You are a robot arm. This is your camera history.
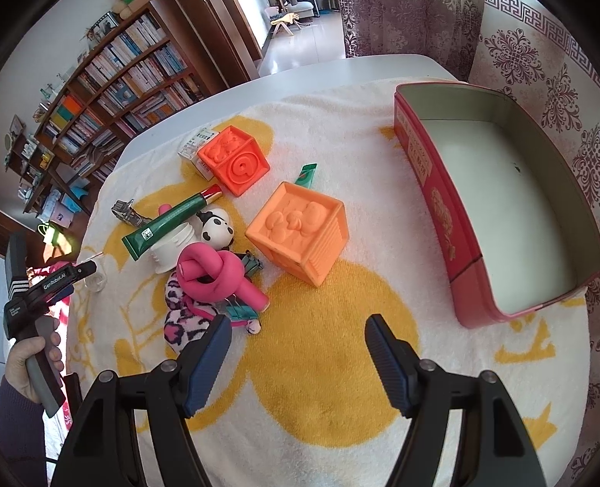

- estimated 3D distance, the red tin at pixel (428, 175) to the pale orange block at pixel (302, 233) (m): 0.123
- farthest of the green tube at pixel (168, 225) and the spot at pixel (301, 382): green tube at pixel (168, 225)
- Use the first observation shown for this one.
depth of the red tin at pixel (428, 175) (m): 0.175
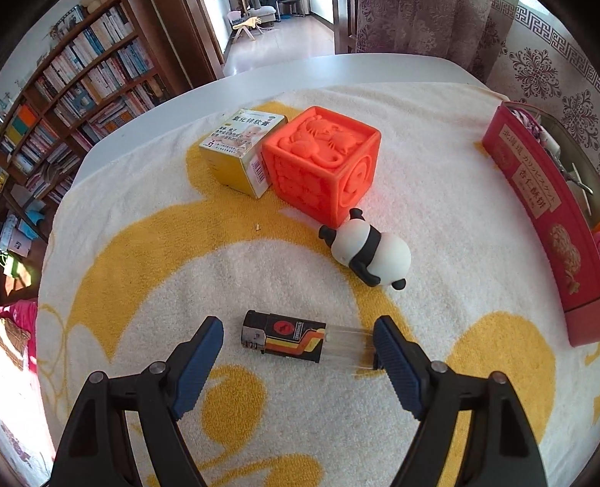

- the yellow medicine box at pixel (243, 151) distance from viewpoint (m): 0.137
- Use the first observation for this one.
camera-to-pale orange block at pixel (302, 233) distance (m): 0.157
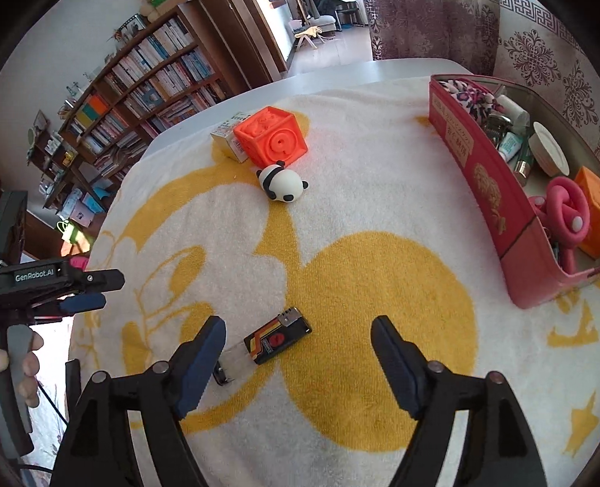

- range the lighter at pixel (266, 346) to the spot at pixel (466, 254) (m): 0.170
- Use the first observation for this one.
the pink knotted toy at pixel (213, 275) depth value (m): 0.162
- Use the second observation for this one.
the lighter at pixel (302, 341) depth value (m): 0.118
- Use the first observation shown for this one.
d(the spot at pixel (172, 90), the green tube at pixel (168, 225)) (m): 1.359
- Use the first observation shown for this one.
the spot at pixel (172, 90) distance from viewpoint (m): 1.028
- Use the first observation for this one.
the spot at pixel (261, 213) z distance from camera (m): 0.169
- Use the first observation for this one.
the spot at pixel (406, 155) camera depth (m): 0.221
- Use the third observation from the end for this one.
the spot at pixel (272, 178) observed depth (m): 0.253
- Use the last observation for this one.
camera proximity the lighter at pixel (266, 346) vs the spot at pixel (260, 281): lighter at pixel (266, 346)
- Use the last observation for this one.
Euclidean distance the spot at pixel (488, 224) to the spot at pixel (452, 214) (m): 0.035
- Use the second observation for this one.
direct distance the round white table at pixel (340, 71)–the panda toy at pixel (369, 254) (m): 0.297
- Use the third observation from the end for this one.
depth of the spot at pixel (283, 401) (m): 0.153
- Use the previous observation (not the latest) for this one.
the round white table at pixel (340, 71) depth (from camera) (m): 0.269
